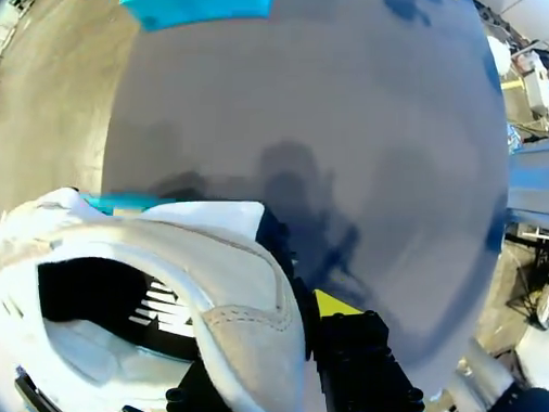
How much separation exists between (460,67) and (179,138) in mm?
654

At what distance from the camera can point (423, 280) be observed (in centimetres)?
38.5

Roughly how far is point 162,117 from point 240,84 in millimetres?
167

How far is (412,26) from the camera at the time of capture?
337 millimetres

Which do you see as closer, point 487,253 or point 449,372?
point 487,253

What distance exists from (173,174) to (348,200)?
32.3cm

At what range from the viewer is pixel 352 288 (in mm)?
395

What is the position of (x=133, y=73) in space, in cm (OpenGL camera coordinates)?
(-33.1, 29.9, -38.7)

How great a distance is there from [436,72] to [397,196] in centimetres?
30.9

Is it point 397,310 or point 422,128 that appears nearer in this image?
point 422,128

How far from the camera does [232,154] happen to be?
0.39m

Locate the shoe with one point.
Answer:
(222, 297)

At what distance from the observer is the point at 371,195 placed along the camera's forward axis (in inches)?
14.92

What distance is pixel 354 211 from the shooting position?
0.38m

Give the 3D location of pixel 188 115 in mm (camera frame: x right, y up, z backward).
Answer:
(-166, 169, -388)

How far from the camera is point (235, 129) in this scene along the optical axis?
38.5cm

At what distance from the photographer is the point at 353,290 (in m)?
0.40
